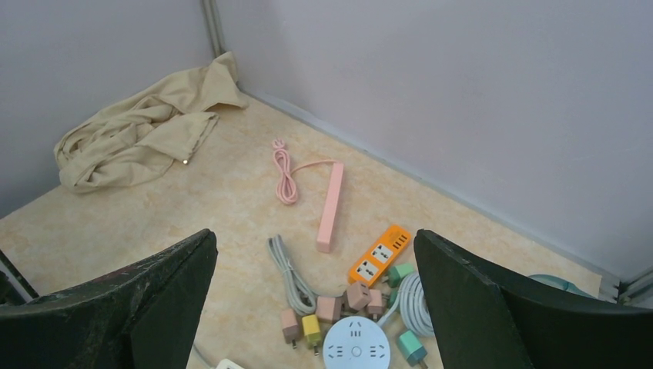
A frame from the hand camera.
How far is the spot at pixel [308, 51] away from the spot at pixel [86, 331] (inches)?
33.8
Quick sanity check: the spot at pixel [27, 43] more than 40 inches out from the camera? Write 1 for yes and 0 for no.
0
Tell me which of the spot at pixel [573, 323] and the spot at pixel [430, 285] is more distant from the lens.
spot at pixel [430, 285]
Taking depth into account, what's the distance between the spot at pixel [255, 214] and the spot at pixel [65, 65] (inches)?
20.9
